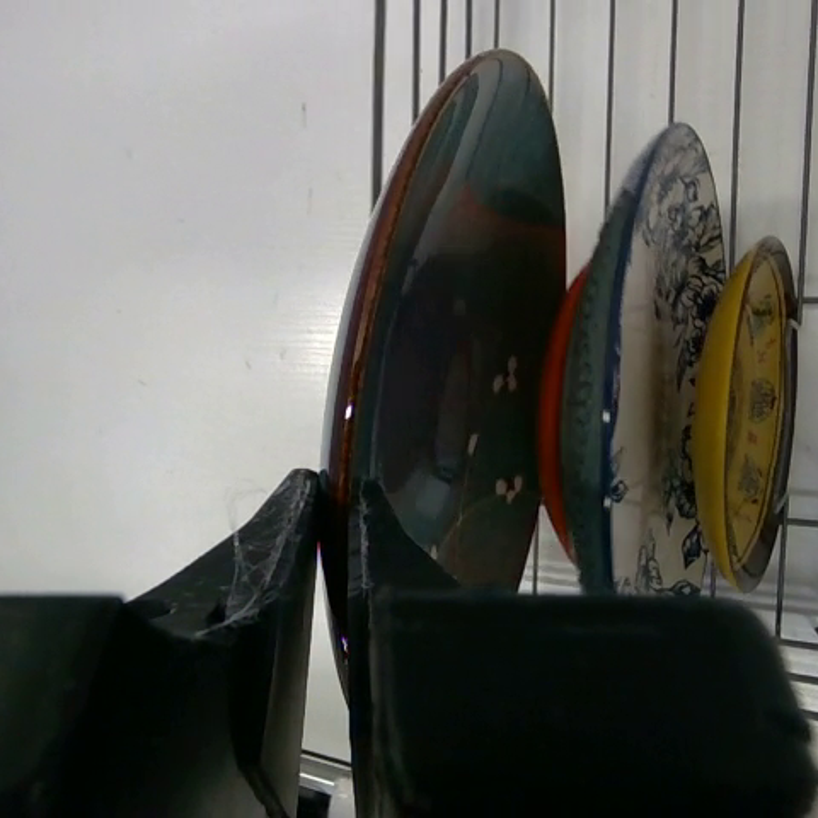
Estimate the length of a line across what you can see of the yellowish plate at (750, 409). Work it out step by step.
Actual span: about 13.6 cm
Edges: (730, 582), (758, 241)
Span in the image = sqrt((758 - 730)^2 + (582 - 241)^2) = 342 px
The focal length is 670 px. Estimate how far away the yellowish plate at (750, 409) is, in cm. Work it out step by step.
Distance = focal length * actual span / span in the image = 670 * 13.6 / 342 = 26.6 cm
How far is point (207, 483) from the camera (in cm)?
47.9
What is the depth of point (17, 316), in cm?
53.6
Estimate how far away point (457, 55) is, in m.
0.398
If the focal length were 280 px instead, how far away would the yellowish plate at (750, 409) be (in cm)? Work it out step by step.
Distance = focal length * actual span / span in the image = 280 * 13.6 / 342 = 11.1 cm
